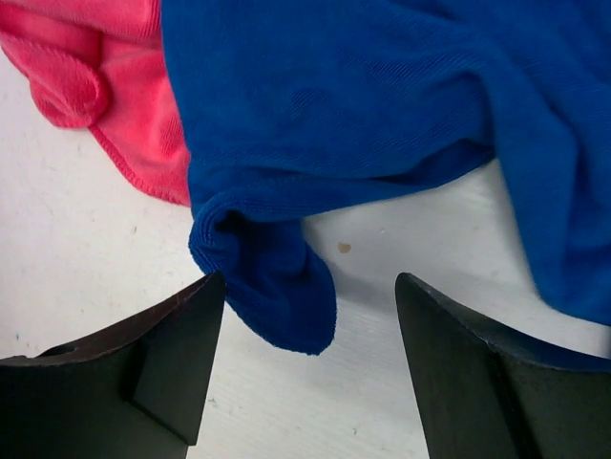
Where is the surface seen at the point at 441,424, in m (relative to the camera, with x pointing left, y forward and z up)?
(-0.034, 0.098, -0.050)

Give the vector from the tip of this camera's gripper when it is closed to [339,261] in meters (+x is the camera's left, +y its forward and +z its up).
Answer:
(-0.015, 0.042, 0.005)

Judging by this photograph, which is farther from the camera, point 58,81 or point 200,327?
point 58,81

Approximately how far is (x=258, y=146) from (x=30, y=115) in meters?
0.173

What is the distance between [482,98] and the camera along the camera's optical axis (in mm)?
137

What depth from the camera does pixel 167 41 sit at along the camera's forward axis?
165 mm

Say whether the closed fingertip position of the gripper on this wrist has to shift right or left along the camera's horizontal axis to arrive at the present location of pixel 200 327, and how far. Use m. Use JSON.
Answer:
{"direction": "left", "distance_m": 0.033}

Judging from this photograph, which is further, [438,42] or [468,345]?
[438,42]

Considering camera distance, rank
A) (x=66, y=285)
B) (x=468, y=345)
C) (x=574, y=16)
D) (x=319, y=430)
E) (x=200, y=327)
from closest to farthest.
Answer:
1. (x=468, y=345)
2. (x=200, y=327)
3. (x=574, y=16)
4. (x=319, y=430)
5. (x=66, y=285)

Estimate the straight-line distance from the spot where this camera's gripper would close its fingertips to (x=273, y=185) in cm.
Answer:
4.5

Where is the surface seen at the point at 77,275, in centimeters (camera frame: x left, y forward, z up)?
(15.3, 24.2, -2.6)

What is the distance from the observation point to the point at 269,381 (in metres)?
0.212

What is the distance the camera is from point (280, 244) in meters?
0.176

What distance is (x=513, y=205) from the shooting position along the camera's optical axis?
149 millimetres

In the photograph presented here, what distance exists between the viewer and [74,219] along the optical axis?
9.30 inches

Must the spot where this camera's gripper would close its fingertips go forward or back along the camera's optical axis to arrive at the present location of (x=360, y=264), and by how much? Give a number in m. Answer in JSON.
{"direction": "forward", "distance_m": 0.039}

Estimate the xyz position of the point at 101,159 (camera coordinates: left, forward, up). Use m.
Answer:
(0.127, 0.224, 0.046)

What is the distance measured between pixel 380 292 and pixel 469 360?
10.6 cm

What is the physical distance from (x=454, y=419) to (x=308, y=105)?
0.130 metres

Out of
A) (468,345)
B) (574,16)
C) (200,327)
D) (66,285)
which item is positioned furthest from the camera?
(66,285)

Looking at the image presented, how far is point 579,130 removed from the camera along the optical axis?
0.434 feet

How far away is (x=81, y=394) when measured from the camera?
0.058 metres

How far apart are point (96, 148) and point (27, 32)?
0.064 m

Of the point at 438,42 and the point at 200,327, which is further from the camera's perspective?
the point at 438,42

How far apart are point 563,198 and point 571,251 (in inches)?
1.01

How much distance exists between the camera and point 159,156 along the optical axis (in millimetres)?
204

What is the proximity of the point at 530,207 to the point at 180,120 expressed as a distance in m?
0.158
